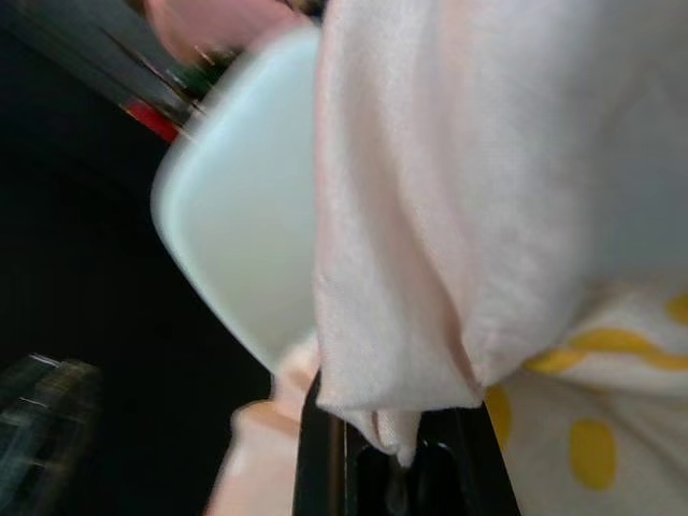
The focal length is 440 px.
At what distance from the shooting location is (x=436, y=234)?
0.210 feet

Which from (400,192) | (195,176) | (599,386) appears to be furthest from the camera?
(195,176)

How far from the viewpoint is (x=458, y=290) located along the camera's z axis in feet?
0.21

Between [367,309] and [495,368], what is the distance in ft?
0.08

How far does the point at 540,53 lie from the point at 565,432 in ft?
0.25

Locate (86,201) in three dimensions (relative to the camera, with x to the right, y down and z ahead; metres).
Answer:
(-0.502, -0.099, 0.845)

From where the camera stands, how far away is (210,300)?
433 mm

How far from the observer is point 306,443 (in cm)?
6.8

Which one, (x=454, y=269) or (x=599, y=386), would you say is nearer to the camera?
(x=454, y=269)

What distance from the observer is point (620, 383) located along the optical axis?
0.290 ft

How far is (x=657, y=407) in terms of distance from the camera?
89mm

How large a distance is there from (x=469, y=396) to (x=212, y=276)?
0.40m

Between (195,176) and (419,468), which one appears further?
(195,176)

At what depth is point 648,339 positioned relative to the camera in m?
0.09

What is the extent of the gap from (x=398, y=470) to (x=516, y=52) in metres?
0.07

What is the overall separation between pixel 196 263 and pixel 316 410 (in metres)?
0.39

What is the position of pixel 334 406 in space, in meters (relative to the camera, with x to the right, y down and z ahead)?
(-0.001, 0.023, 0.064)

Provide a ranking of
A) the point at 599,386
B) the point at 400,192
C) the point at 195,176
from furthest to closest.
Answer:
the point at 195,176
the point at 599,386
the point at 400,192

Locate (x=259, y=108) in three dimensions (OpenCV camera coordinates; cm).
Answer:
(-7.6, -13.0, 39.3)

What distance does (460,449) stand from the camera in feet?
0.21

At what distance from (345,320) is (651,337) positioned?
66mm

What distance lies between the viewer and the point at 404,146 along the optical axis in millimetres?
64

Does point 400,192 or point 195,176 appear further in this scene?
point 195,176
